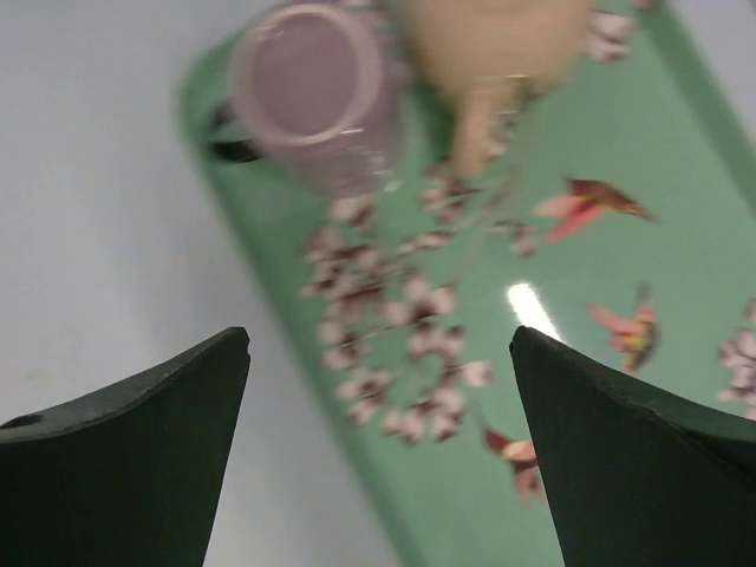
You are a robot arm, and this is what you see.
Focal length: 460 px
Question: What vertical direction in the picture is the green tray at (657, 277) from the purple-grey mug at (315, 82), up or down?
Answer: down

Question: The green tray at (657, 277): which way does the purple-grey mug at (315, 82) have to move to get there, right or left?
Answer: right

